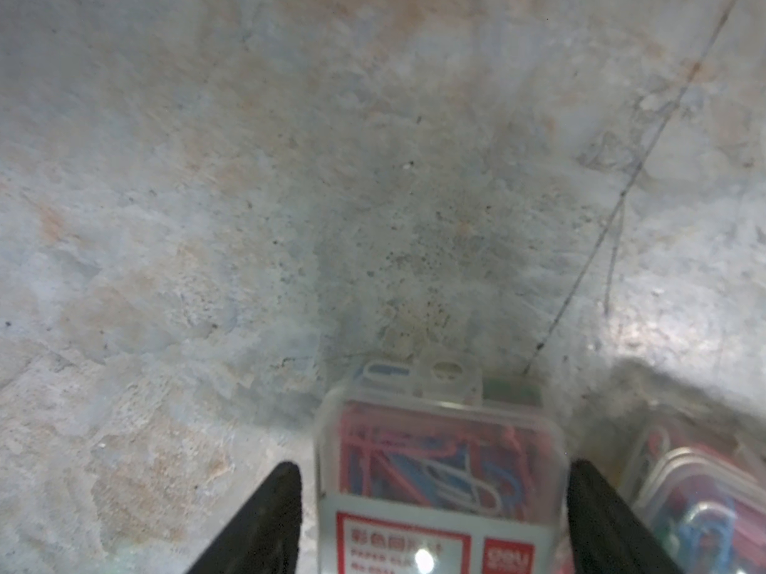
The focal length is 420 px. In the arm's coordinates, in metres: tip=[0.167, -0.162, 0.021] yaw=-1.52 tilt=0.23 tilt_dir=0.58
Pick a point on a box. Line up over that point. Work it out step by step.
Box: pixel (441, 464)
Spot straight below the gripper: (432, 477)
Error right in the image: about 0.002 m
Error up in the image: about 0.005 m
Image right, in the arm's axes = (cos(yaw), sin(yaw)) = (cos(-1.52), sin(-1.52)) = (0.051, -0.999)
Image up, in the arm's axes = (-sin(yaw), cos(yaw)) = (0.999, 0.051)
Move = error right * image right + error up * image up = 0.002 * (0.051, -0.999) + 0.005 * (0.999, 0.051) = (0.005, -0.002) m
Target = tip + move = (0.167, -0.162) + (0.005, -0.002) = (0.172, -0.164) m
Length of the move = sqrt(0.005^2 + (-0.002)^2) = 0.005 m
Already lined up (within 0.02 m)? 0.005 < 0.02, so yes
